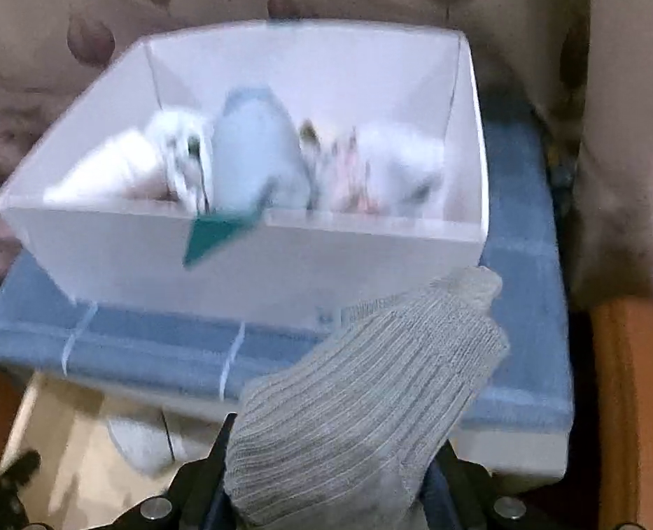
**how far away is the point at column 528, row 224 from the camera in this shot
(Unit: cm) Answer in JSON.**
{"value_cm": 32.7}

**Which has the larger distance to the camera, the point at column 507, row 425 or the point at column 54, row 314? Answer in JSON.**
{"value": "point at column 54, row 314"}

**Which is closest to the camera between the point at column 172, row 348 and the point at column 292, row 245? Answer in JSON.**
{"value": "point at column 292, row 245"}

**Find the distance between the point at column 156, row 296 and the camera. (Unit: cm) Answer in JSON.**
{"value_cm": 27.1}

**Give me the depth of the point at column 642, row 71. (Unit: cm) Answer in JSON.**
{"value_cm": 21.5}

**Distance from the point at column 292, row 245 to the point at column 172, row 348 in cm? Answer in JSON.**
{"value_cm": 12.9}

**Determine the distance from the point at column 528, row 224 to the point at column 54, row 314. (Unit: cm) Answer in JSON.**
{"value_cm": 39.1}

